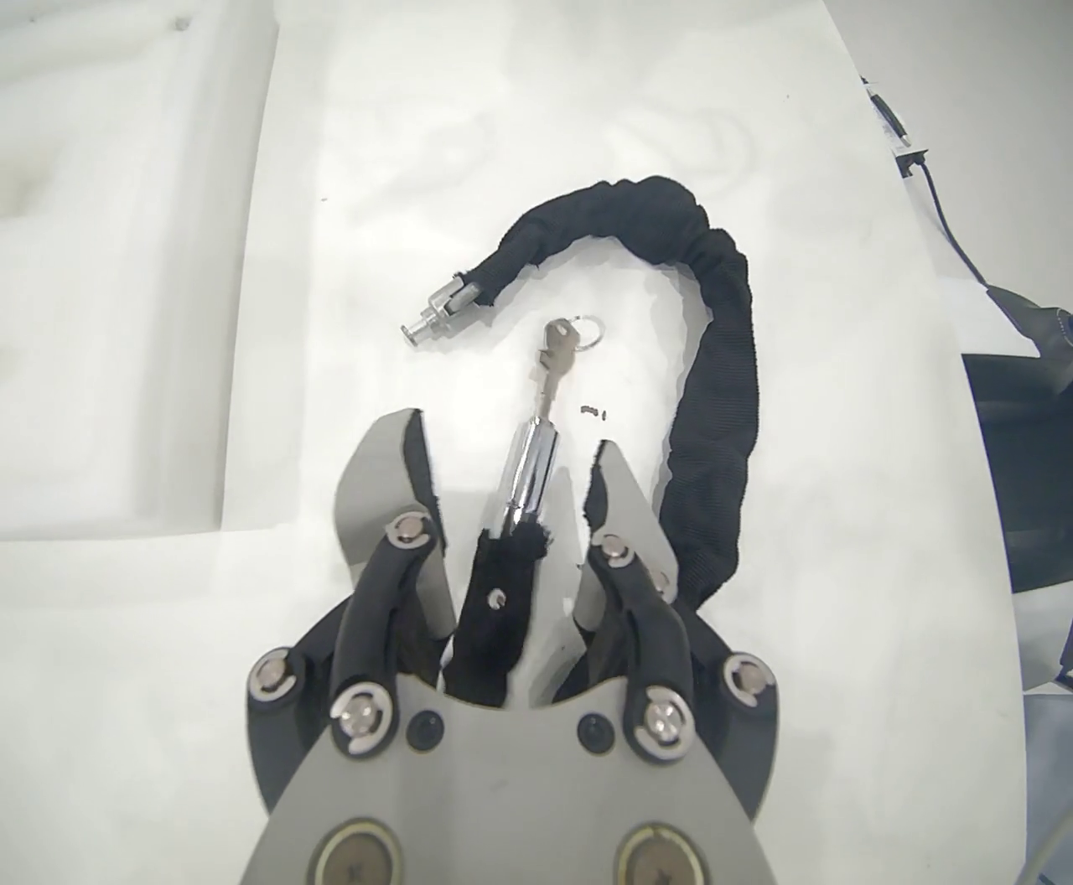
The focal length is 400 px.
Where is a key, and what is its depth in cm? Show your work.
Pixel: (560, 336)
Opposite edges: (544, 419), (565, 319)
Apparent size = √((565 − 544)² + (419 − 319)²) = 102 px
True size ≈ 4.7 cm
Distance from the camera = focal length × true size / apparent size = 400 × 4.7 / 102 = 18.4 cm
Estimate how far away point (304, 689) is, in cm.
6.8
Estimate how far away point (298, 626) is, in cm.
15.3
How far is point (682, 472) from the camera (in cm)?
15.8
